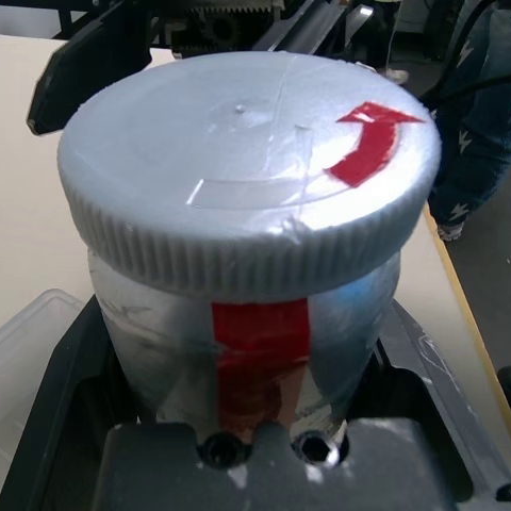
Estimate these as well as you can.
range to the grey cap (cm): 6
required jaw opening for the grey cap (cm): 5
